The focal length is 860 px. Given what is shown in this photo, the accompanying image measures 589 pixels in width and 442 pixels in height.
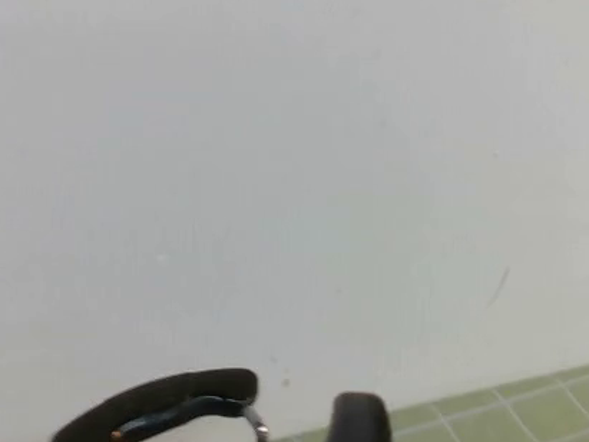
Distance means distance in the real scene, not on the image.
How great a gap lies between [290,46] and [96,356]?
19.2cm

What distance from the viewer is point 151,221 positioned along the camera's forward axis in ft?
1.43

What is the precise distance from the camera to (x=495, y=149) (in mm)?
510

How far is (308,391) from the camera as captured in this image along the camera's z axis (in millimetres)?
544

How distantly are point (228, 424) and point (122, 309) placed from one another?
0.420 ft

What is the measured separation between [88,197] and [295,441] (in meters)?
0.24

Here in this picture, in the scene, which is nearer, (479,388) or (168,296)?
(168,296)

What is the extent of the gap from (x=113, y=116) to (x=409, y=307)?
0.23 metres

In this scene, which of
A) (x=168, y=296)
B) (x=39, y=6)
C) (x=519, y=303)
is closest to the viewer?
(x=39, y=6)

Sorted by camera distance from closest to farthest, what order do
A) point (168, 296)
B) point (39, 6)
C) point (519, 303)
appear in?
point (39, 6), point (168, 296), point (519, 303)

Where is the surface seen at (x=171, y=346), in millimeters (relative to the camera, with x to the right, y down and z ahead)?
(-69, 70, 480)

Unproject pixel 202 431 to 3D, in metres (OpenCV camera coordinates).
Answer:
(-0.057, 0.130, 0.532)

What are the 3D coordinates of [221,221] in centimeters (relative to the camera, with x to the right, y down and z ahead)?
(-3.8, 0.0, 45.4)

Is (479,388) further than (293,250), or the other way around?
(479,388)

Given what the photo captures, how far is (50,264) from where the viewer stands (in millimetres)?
425

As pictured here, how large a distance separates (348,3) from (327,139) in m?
0.07

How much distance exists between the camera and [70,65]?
0.38m

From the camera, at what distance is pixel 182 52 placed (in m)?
0.40

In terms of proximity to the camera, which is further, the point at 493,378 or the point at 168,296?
the point at 493,378

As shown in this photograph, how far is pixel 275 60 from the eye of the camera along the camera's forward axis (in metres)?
0.42

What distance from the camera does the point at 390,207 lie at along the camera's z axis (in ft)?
1.64

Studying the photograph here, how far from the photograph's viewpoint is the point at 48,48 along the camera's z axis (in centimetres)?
37.7

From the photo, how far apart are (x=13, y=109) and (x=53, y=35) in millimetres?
38
